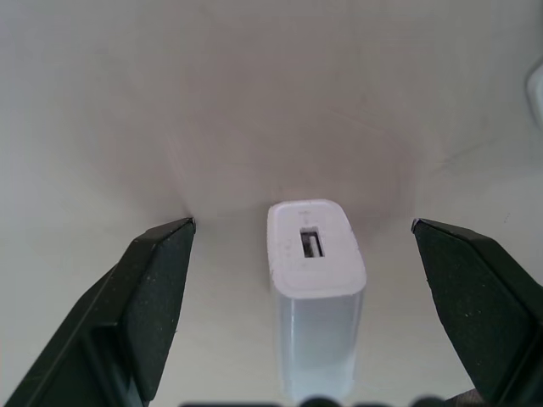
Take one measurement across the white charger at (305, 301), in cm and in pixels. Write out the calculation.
Actual span ≈ 2.0 cm
Edges: (276, 305), (361, 295)
Span in the image = sqrt((361 - 276)^2 + (305 - 295)^2) = 86 px
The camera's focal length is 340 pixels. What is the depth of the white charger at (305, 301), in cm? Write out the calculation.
Depth = focal length * actual span / span in the image = 340 * 2.0 / 86 = 7.9 cm
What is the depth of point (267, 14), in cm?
7.4
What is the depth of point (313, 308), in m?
0.078
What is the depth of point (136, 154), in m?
0.092
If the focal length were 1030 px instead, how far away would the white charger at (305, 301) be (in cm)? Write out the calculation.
Depth = focal length * actual span / span in the image = 1030 * 2.0 / 86 = 24.0 cm
